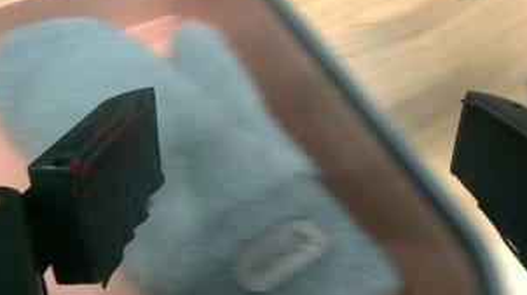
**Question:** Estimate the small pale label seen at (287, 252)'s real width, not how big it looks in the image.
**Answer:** 0.018 metres

